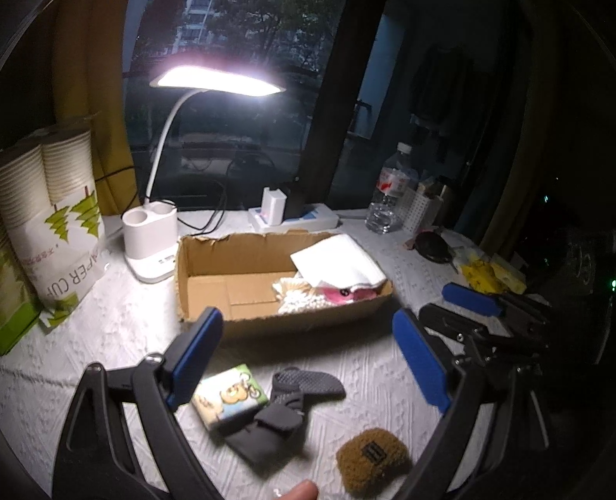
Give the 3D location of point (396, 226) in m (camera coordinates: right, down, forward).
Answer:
(0.244, -0.065, 0.624)

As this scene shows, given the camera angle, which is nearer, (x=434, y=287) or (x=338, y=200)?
(x=434, y=287)

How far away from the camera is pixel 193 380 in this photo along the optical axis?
75mm

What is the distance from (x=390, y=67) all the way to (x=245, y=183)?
0.551 metres

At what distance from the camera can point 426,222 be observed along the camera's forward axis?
593 mm

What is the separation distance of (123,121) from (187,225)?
0.750 feet

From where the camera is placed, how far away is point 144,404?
4.6cm

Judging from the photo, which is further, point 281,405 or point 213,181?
point 213,181

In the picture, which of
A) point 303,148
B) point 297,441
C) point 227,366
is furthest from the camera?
point 303,148

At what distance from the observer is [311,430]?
18.8cm

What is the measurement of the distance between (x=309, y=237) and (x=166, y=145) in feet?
1.201

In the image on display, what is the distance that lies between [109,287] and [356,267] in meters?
0.355

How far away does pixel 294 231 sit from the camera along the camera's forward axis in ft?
1.120

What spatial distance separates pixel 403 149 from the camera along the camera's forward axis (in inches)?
17.90

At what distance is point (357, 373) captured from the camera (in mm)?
256

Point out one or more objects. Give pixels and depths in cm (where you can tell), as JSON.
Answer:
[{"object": "cartoon-printed pack", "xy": [228, 397], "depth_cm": 17.2}, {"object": "brown fuzzy pouch", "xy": [372, 459]}, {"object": "pink toy", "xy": [352, 296]}, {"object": "grey dotted sock", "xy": [304, 385], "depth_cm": 21.4}, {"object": "white waffle-weave towel", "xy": [339, 261], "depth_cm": 33.4}, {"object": "brown box", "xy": [215, 265], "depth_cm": 31.0}]

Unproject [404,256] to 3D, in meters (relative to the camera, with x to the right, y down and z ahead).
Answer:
(0.217, 0.016, 0.503)

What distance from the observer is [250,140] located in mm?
501
